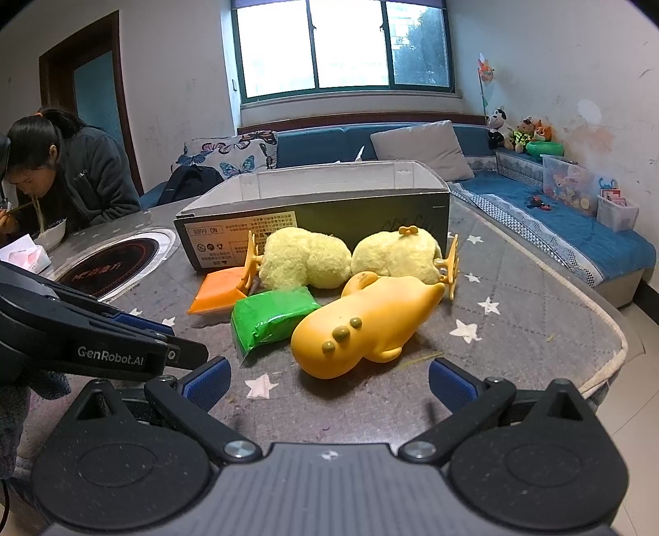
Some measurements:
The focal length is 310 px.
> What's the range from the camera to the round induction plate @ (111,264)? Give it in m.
0.420 meters
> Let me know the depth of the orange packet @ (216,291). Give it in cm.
25.2 centimeters
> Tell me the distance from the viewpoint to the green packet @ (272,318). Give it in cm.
21.1 centimeters
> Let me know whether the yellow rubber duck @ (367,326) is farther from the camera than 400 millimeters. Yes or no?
no
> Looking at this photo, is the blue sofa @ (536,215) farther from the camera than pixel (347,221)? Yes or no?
yes
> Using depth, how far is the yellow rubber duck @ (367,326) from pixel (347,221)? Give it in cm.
13.8 centimeters
